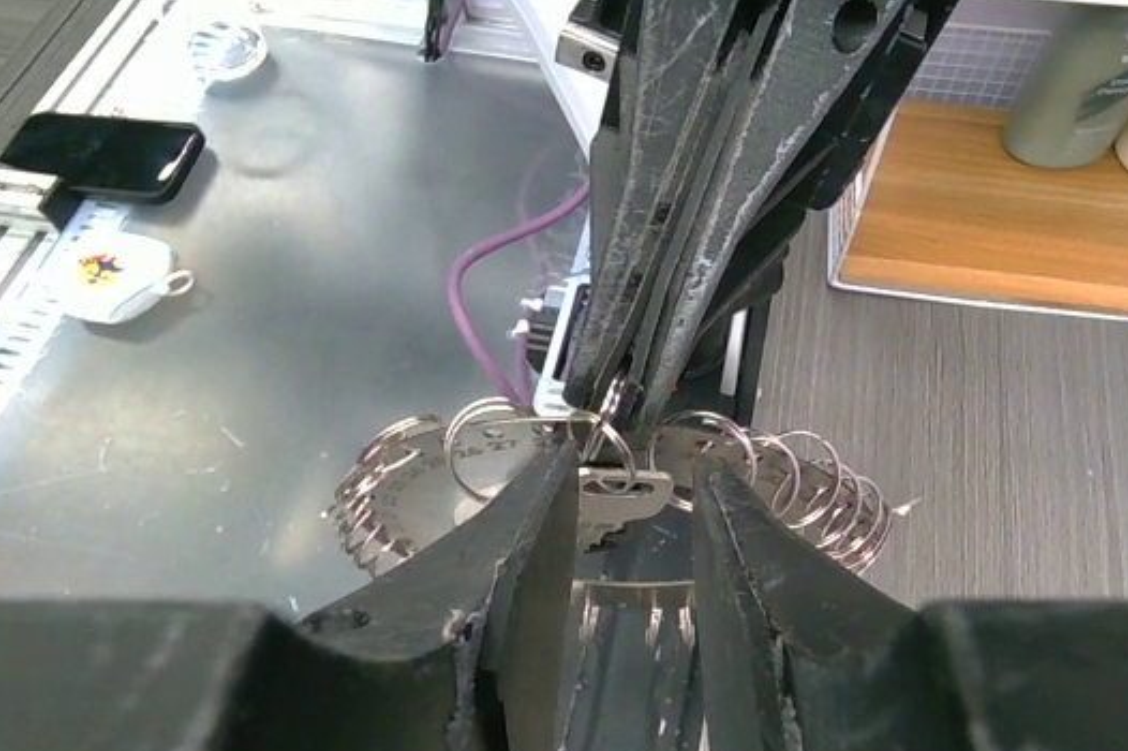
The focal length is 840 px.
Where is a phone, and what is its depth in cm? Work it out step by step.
Pixel: (121, 157)
Edge pixels: (5, 150), (191, 165)
Apparent span = sqrt((191 - 5)^2 + (165 - 150)^2) = 187 px
Real span: about 14.2 cm
Distance = focal length * real span / apparent span = 840 * 14.2 / 187 = 63.8 cm
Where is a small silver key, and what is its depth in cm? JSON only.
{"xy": [612, 501], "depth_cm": 16.8}
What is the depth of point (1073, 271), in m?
0.592
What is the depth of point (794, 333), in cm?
57.6
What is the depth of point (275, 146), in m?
0.648
